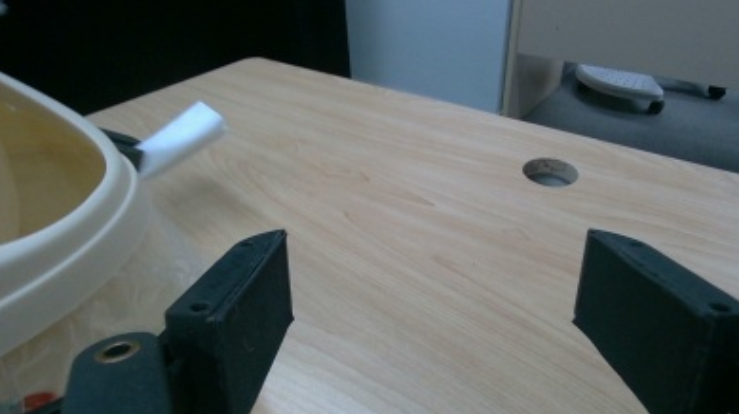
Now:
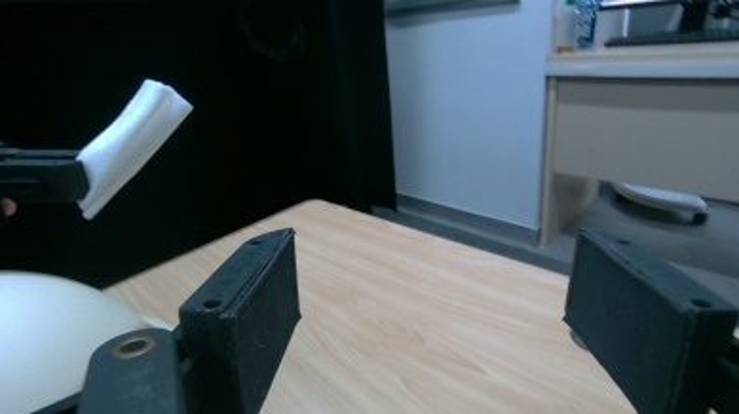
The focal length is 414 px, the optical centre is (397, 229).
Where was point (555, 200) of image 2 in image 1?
[517, 85]
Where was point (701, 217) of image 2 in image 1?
[658, 106]
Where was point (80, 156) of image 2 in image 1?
moved
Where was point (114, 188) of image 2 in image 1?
moved
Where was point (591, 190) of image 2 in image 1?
[555, 77]
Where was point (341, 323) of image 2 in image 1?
[279, 167]
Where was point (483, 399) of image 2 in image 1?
[429, 227]
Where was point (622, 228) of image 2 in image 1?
[580, 117]
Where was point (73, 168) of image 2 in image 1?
moved
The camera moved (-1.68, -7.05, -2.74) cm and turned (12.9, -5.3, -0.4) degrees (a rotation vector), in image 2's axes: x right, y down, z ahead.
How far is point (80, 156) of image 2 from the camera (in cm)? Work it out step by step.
Same point in image 1: it moved, so can't triangulate
Estimated depth ≈ 23.6 cm
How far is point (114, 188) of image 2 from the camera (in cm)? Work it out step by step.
Same point in image 1: it moved, so can't triangulate
Estimated depth ≈ 24.5 cm
